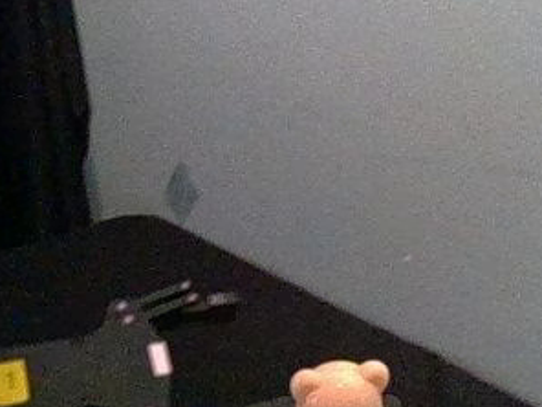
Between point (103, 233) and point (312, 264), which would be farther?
point (103, 233)

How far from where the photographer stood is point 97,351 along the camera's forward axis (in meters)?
0.386

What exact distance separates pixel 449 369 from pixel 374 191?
0.529 feet

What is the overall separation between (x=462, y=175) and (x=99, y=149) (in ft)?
1.904

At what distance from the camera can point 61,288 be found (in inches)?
29.28

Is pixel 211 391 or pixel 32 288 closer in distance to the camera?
pixel 211 391

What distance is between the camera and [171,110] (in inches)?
32.71

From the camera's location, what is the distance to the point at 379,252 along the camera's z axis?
2.089ft

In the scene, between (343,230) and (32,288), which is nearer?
(343,230)

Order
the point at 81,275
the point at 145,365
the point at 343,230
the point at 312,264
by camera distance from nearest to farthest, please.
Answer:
the point at 145,365, the point at 343,230, the point at 312,264, the point at 81,275

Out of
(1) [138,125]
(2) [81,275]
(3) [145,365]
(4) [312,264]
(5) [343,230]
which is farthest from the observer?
(1) [138,125]

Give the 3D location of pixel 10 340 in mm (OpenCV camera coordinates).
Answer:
(-233, 122, 656)

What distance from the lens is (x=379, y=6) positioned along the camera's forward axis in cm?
56.3

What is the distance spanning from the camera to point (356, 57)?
1.963 ft

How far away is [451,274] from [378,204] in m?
0.088

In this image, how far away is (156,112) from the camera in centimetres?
85.1

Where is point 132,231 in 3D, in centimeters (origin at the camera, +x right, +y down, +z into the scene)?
(-16.3, 3.4, 86.3)

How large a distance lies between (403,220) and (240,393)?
0.637ft

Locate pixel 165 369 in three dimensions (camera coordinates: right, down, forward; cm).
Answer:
(-5.5, 8.7, 38.4)

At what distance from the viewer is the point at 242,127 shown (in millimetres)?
738

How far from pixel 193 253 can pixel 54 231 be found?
290 millimetres

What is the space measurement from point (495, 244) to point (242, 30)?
320mm

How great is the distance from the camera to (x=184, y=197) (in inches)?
33.73
